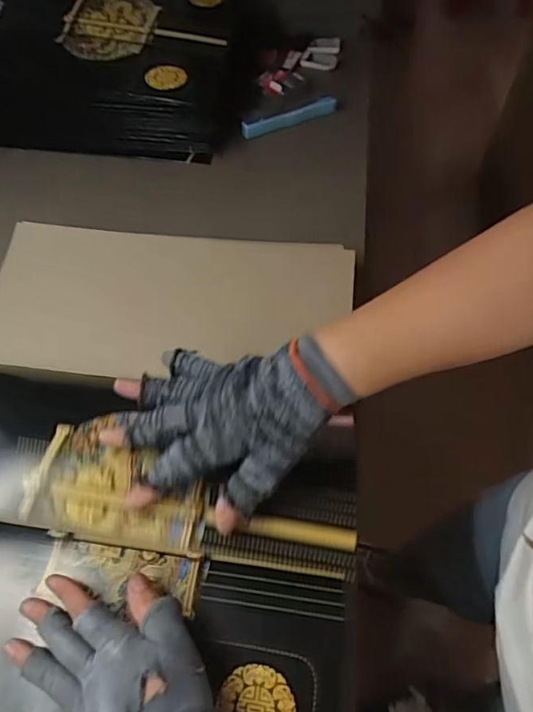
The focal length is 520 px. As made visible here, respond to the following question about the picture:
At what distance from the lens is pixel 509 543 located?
0.551 meters

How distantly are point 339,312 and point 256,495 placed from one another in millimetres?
285

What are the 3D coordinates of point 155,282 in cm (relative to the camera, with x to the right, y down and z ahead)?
(-12.7, -8.4, 58.6)

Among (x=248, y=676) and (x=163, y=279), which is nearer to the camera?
(x=248, y=676)

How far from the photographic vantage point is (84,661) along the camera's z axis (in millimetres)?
368

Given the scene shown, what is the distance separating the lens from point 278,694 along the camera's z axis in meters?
0.377

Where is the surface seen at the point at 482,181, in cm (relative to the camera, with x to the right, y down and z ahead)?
(64.1, -51.9, 156.3)

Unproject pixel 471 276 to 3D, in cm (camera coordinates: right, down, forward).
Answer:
(13.4, -5.3, 34.8)

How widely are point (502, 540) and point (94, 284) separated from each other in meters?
0.520

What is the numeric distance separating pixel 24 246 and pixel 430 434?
65.4 centimetres

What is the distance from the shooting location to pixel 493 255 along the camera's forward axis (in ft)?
1.133

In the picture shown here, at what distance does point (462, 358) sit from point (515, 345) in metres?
0.035

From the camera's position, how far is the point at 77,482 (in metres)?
0.383

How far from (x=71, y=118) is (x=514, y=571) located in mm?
756

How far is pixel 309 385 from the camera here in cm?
35.9

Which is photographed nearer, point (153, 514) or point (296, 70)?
point (153, 514)

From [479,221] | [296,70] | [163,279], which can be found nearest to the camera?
[163,279]

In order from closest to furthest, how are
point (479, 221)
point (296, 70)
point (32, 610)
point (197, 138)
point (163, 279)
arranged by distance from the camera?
point (32, 610) → point (163, 279) → point (197, 138) → point (296, 70) → point (479, 221)

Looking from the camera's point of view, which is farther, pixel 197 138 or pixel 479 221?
pixel 479 221

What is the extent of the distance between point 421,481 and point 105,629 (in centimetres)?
62.1

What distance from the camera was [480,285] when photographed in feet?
1.136

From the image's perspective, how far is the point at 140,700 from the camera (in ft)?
1.086

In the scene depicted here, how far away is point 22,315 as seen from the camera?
0.588 m
